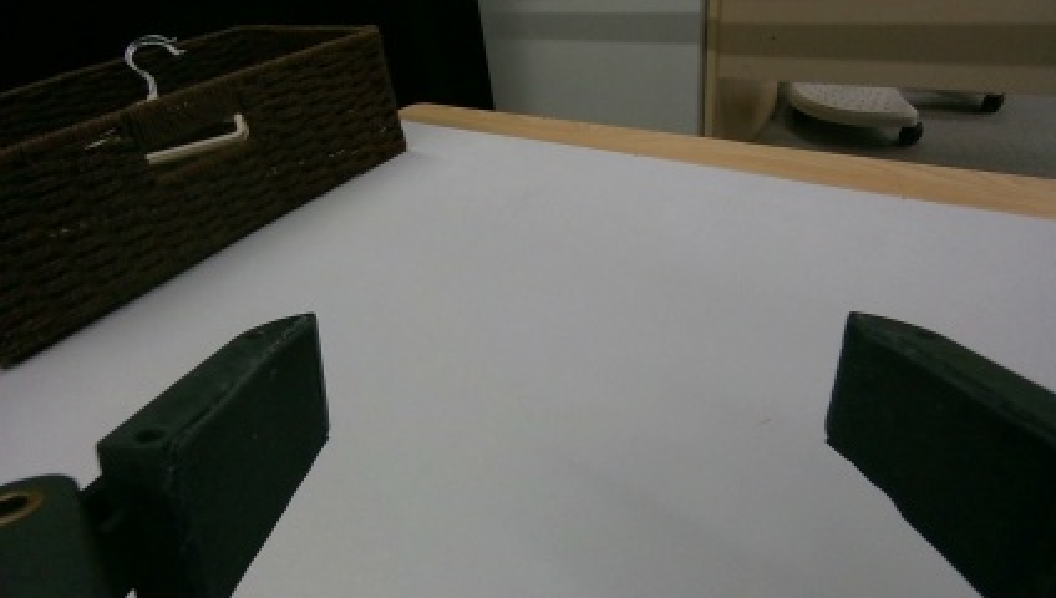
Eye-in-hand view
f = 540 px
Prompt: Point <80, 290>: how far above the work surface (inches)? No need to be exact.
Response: 1

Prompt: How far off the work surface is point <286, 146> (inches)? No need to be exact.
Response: 2

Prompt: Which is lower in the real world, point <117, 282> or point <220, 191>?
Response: point <117, 282>

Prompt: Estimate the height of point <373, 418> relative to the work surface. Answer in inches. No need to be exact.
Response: 0

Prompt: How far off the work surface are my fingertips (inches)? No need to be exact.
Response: 5

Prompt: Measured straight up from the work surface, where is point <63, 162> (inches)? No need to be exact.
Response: 4

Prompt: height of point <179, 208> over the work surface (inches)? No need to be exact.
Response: 2

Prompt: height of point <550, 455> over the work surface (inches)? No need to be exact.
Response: 0

